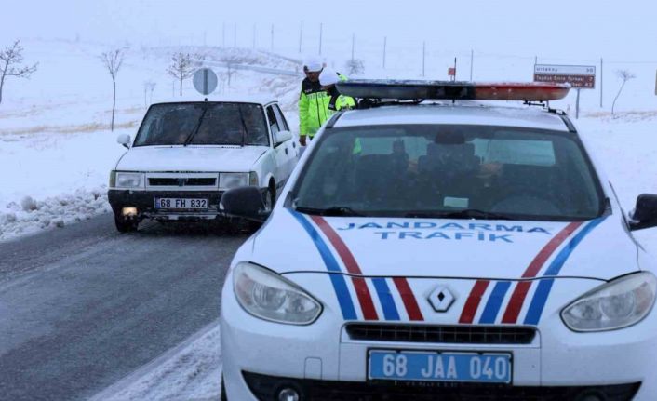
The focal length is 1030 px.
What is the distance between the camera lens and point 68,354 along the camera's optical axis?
6.42 metres

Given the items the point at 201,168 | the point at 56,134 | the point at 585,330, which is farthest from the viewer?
the point at 56,134

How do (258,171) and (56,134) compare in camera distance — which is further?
(56,134)

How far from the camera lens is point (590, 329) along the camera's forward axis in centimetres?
386

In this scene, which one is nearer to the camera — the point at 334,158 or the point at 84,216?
the point at 334,158

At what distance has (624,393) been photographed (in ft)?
12.7

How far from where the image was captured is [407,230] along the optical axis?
4441 millimetres

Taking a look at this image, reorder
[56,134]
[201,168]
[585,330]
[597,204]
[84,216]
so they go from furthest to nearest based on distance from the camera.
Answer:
[56,134]
[84,216]
[201,168]
[597,204]
[585,330]

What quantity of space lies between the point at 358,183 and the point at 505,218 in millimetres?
807

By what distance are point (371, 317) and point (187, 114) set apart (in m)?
9.50

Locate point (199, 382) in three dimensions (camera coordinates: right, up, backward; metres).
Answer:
(-0.69, -0.98, -5.53)

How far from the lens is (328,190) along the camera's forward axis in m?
5.17

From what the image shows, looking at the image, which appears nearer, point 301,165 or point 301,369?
point 301,369

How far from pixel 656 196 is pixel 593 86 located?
43917 mm

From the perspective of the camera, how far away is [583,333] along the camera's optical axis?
384cm

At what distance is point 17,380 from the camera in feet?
19.0

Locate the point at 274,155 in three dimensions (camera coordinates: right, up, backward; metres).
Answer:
(-0.67, 0.55, -12.63)

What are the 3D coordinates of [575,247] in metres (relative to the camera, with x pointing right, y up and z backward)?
(1.02, -0.19, -4.24)

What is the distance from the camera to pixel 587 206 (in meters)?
4.93

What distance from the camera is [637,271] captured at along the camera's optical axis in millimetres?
4051

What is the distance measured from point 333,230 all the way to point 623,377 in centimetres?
136

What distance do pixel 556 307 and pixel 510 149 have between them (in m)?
1.63

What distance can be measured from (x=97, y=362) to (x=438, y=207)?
2.48 meters
